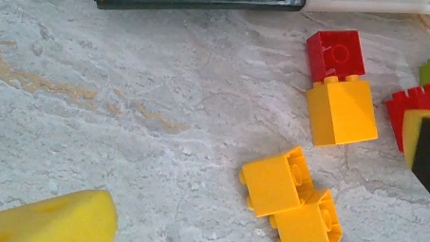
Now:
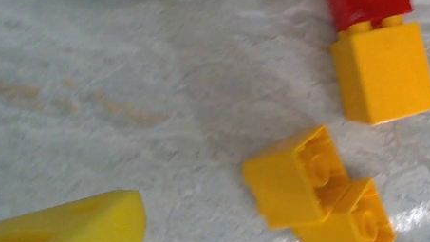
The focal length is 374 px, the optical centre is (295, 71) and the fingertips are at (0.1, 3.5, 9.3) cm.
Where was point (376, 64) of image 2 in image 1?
[341, 104]
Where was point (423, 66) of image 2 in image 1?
[370, 110]
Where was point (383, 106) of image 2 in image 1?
[344, 132]
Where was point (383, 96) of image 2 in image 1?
[344, 126]
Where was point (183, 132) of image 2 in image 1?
[198, 140]
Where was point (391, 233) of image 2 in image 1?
[339, 232]
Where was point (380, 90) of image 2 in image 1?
[342, 121]
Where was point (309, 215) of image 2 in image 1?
[290, 203]
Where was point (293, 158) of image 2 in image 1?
[284, 159]
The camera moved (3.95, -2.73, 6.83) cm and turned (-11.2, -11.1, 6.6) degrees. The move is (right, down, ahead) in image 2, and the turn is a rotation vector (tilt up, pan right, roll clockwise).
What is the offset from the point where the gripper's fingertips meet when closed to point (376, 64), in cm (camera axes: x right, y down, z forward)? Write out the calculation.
Same point in image 1: (341, 104)
Lens distortion: small
Without the rotation = (341, 104) rotated by (11.2, 11.1, -6.6) degrees = (417, 20)
Shift in y = 20 - 64 = -44 px
Pixels from centre = 20 - 71 = -51 px
Depth = (focal length * move down - pixels from centre * move ahead) / shift = (374 * (-2.73) - (-51) * 6.83) / (-44) = (-1021.02 - (-348.33)) / (-44) = -672.69 / (-44) = 15.3 cm
Right of the camera = (x - centre x) * depth / focal length = (376 - 295) * 15.3 / 374 = 3.3 cm
Down from the camera = (y - centre y) * depth / focal length = (64 - 71) * 15.3 / 374 = -0.3 cm
Offset = (right, down, depth) - fingertips = (3.3, -0.3, 15.3) - (0.1, 3.5, 9.3) = (3.2, -3.8, 6.0) cm
Between the fingers? no
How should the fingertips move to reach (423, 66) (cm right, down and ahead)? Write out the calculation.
Same point in image 1: (370, 110)
Lens distortion: small
Without the rotation = (370, 110) rotated by (11.2, 11.1, -6.6) degrees = (450, 23)
Shift in y = 23 - 66 = -43 px
Pixels from centre = 23 - 71 = -48 px
Depth = (focal length * move down - pixels from centre * move ahead) / shift = (374 * (-2.73) - (-48) * 6.83) / (-43) = (-1021.02 - (-327.84)) / (-43) = -693.18 / (-43) = 16.1 cm
Right of the camera = (x - centre x) * depth / focal length = (423 - 295) * 16.1 / 374 = 5.5 cm
Down from the camera = (y - centre y) * depth / focal length = (66 - 71) * 16.1 / 374 = -0.2 cm
Offset = (right, down, depth) - fingertips = (5.5, -0.2, 16.1) - (0.1, 3.5, 9.3) = (5.4, -3.7, 6.8) cm
Between the fingers? no
